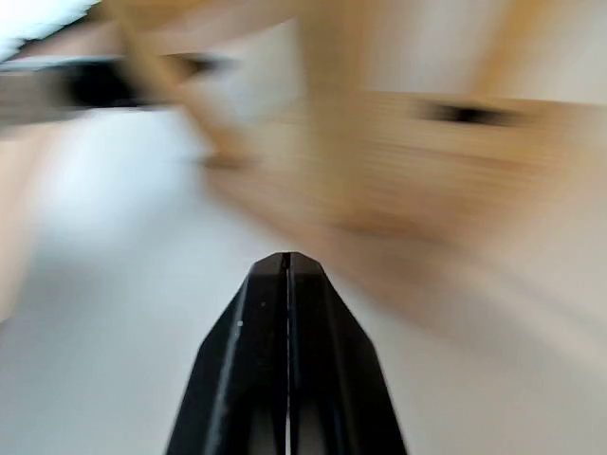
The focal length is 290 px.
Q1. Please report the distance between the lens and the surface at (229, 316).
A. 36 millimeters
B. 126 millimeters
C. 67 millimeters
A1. C

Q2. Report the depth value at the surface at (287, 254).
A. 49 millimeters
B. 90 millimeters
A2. B

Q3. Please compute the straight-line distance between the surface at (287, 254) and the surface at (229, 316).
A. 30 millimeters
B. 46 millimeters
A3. A

